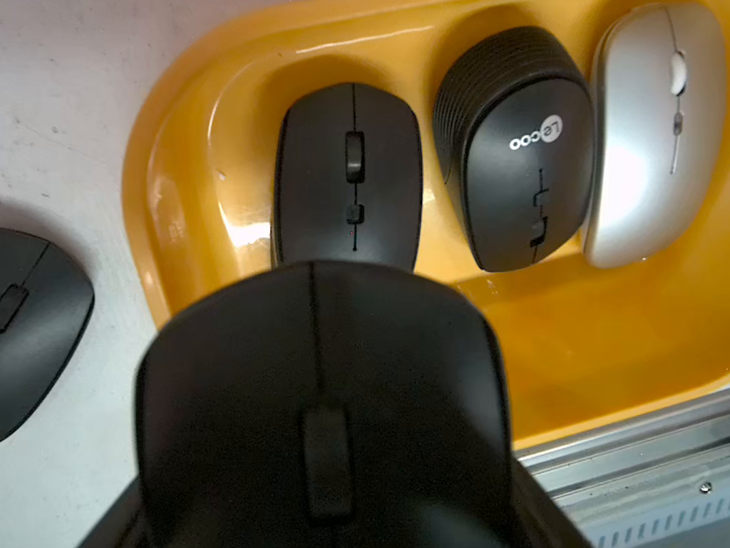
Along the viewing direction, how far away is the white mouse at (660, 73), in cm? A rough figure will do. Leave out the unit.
18
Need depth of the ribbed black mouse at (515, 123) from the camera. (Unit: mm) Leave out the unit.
167
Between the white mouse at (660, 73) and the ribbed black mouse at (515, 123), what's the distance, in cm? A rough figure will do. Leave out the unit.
7
